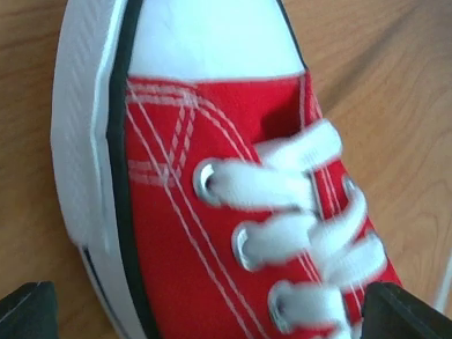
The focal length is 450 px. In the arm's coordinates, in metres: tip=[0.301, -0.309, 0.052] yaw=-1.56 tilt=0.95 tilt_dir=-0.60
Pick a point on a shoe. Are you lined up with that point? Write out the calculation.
Shoe: at (213, 206)
Going straight down, the gripper lands at: (210, 311)
Offset right in the picture ≈ -0.002 m
Offset up in the picture ≈ 0.022 m
Picture right, in the arm's axes = (cos(yaw), sin(yaw)) = (cos(-1.56), sin(-1.56)) = (0.011, -1.000)
Picture up, in the arm's axes = (-sin(yaw), cos(yaw)) = (1.000, 0.011)
Move = offset right × picture right + offset up × picture up = -0.002 × (0.011, -1.000) + 0.022 × (1.000, 0.011) = (0.022, 0.002) m
New position = tip + move = (0.301, -0.309) + (0.022, 0.002) = (0.323, -0.307) m
Distance to move = √(0.022² + 0.002²) = 0.022 m
Lined up (within 0.02 m)? 0.022 ≥ 0.02, so no
